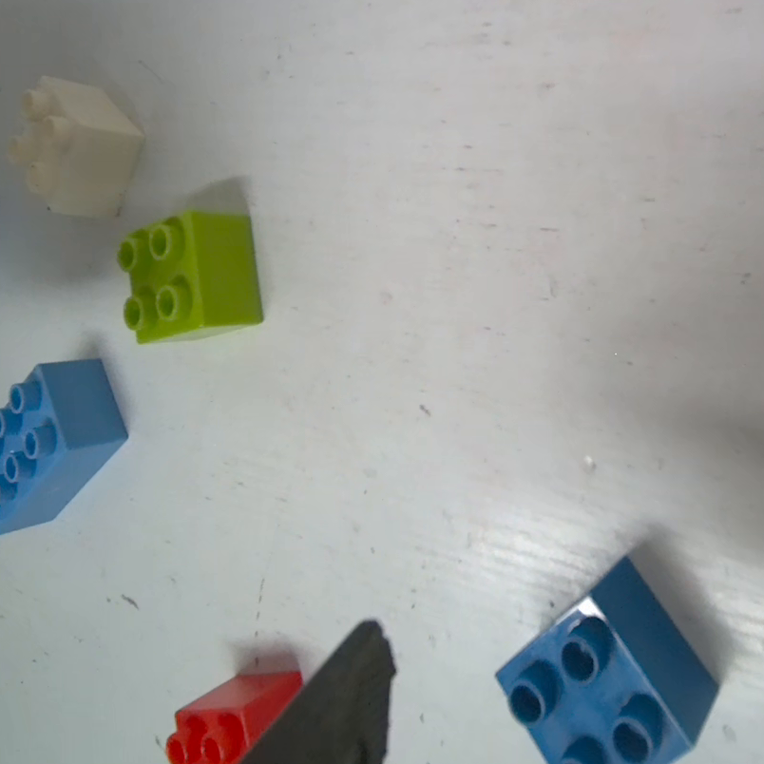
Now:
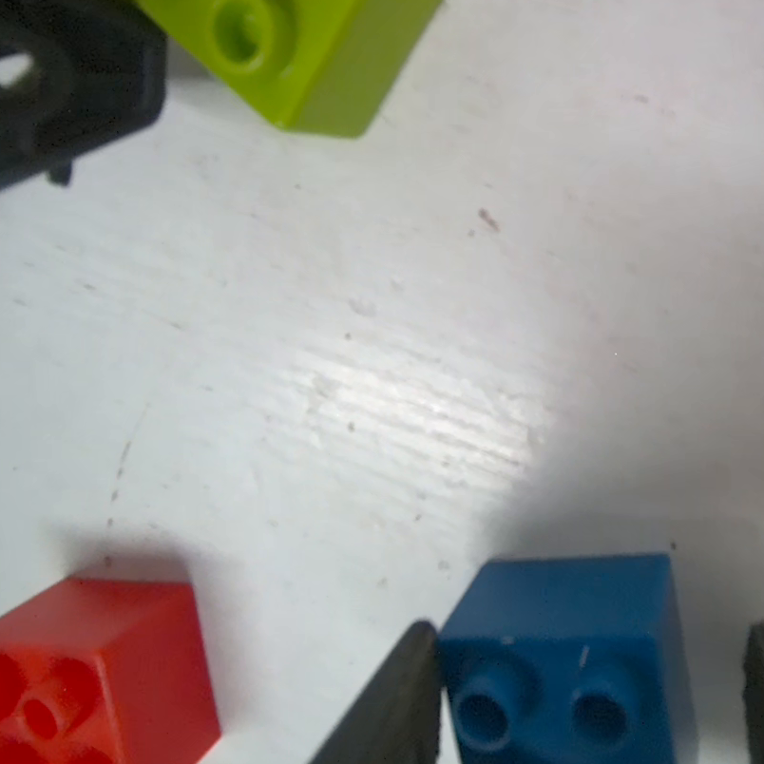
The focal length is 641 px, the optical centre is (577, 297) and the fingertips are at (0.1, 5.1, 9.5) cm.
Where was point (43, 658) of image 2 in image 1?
[214, 715]
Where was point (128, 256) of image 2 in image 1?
[257, 461]
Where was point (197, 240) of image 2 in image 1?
[288, 447]
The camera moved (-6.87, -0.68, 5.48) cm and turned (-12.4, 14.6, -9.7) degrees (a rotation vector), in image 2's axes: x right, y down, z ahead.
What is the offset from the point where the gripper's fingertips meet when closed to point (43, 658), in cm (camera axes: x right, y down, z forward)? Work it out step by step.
In image 1: (214, 715)
Lens distortion: small, but non-square pixels can throw off triangulation
Depth by eye ≈ 10.6 cm
Right of the camera ≈ -8.9 cm
Down from the camera ≈ 5.6 cm
From the fingertips = (right, down, depth) - fingertips = (-8.9, 5.6, 10.6) - (0.1, 5.1, 9.5) = (-9.0, 0.5, 1.1) cm
Would the fingertips close on that exact spot? no
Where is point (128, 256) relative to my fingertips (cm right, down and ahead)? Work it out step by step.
In image 1: (257, 461)
Lens distortion: small
With the camera's turn undone = (257, 461) rotated by (12.4, -14.6, 9.7) degrees = (13, 256)
Parallax in x = 13 - 128 = -115 px
Pixels from centre = 13 - 577 = -564 px
Depth = (focal length · move right - pixels from centre · move ahead) / parallax = (641 · (-6.87) - (-564) · 5.48) / (-115) = (-4403.67 - (-3090.72)) / (-115) = -1312.95 / (-115) = 11.4 cm
Right of the camera = (x - centre x) · depth / focal length = (128 - 577) · 11.4 / 641 = -8.0 cm
Down from the camera = (y - centre y) · depth / focal length = (256 - 297) · 11.4 / 641 = -0.7 cm
From the fingertips = (right, down, depth) - fingertips = (-8.0, -0.7, 11.4) - (0.1, 5.1, 9.5) = (-8.1, -5.8, 1.9) cm
Would the fingertips close on that exact spot? no
